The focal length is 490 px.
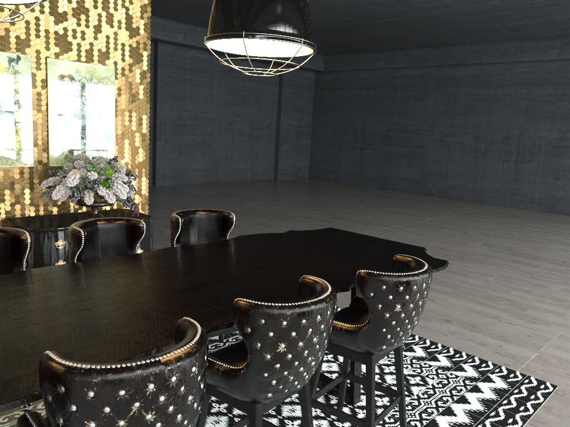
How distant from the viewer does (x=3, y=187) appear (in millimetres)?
4792

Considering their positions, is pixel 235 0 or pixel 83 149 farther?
pixel 83 149

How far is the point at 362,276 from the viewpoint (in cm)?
235

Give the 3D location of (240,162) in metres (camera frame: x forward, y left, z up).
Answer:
(15.91, 1.44, 1.48)

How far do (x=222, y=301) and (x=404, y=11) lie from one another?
9692 mm

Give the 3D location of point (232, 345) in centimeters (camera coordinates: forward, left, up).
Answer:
(228, 24, -63)

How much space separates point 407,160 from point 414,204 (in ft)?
9.34

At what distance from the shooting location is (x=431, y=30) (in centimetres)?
1212

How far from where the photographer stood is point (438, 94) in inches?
570

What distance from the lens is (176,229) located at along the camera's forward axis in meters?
3.46

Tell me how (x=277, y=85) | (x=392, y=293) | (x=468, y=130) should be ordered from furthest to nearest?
(x=277, y=85) → (x=468, y=130) → (x=392, y=293)

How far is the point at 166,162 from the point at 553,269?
10024mm

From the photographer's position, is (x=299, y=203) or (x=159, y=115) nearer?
(x=299, y=203)

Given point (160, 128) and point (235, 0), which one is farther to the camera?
point (160, 128)

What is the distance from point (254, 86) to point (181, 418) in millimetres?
15116

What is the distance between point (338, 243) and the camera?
3.67 m

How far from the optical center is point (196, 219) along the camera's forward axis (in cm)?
372

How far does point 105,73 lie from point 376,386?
4.27 metres

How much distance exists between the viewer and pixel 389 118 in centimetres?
1568

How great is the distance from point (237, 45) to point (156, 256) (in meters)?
1.37

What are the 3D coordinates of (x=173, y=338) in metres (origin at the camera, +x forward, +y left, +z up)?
(1.89, 0.43, -0.50)

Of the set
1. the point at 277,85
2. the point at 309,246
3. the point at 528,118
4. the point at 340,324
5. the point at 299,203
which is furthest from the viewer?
the point at 277,85

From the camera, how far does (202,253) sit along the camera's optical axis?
3.18 m
